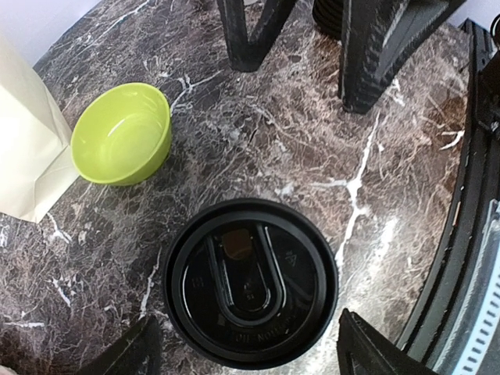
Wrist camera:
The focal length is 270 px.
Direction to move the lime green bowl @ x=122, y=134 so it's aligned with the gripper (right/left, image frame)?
right
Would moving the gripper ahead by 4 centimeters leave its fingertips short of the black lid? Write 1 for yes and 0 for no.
0
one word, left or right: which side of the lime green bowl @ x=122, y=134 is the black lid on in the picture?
right
